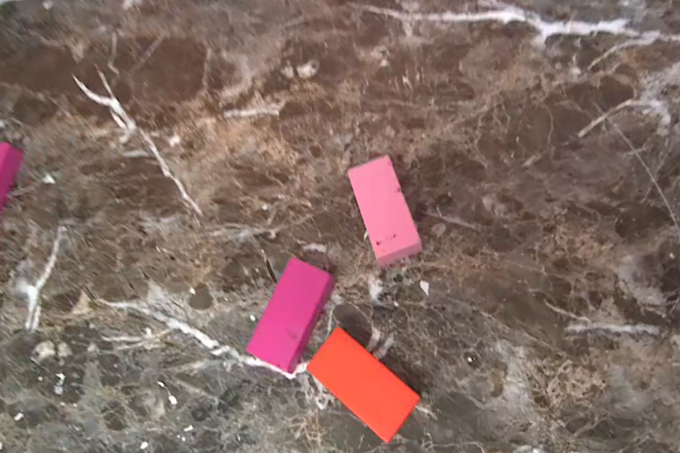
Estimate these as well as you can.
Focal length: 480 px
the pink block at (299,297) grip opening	3.1 cm
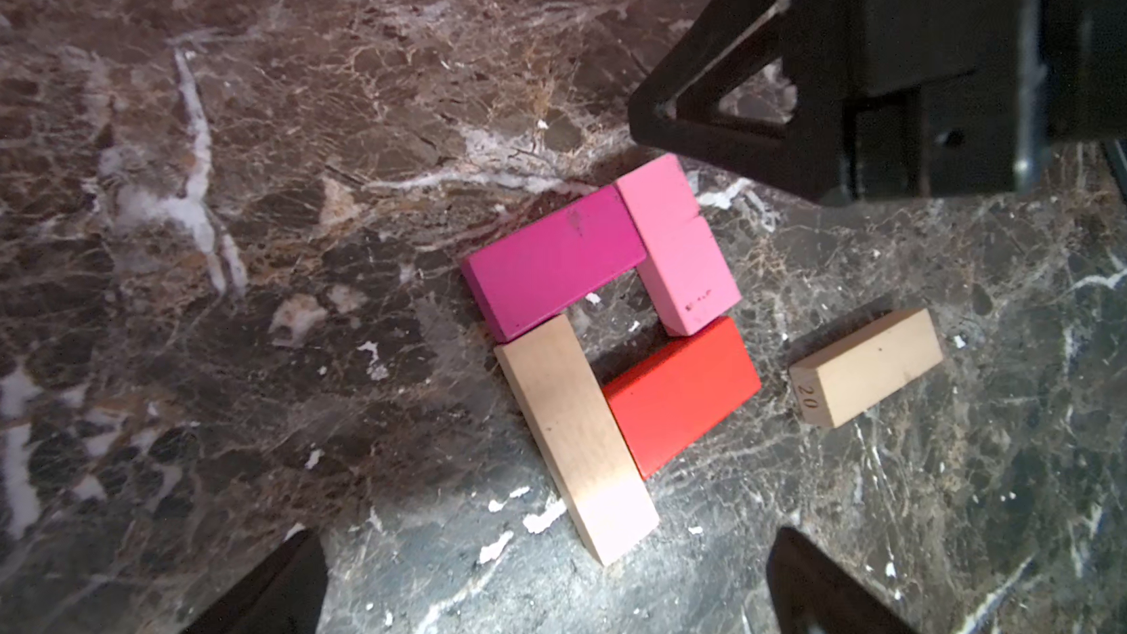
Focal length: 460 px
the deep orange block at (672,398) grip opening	3.2 cm
